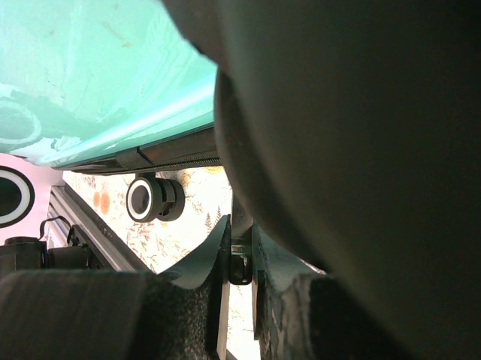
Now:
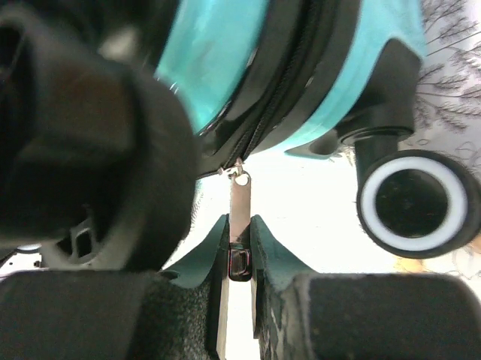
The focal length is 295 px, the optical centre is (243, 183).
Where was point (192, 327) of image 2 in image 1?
on the gripper
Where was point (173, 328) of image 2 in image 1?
on the gripper
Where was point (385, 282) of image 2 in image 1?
on the gripper
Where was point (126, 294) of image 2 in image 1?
on the gripper
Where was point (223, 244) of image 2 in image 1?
on the gripper
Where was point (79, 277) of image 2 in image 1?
on the gripper
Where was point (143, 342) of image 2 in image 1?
on the gripper
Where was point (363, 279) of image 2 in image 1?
on the gripper
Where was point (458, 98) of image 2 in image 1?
out of view
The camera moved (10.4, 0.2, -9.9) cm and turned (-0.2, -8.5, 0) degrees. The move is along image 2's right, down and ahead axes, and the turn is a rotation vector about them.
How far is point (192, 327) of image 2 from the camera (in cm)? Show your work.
Same point in image 1: it moves with the camera, so can't triangulate
Estimated depth ≈ 5.6 cm
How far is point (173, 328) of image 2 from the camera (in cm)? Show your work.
Same point in image 1: it moves with the camera, so can't triangulate
Estimated depth ≈ 4.4 cm
